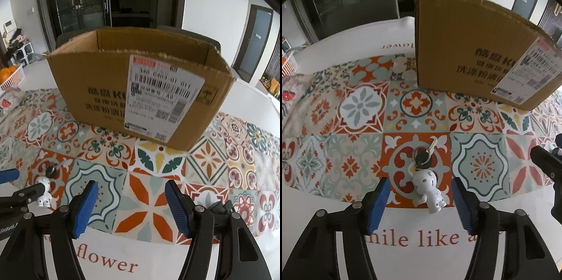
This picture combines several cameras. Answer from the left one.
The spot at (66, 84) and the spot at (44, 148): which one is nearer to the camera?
the spot at (66, 84)
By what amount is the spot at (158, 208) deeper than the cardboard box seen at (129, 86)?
2.7 centimetres
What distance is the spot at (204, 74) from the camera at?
10.1 centimetres
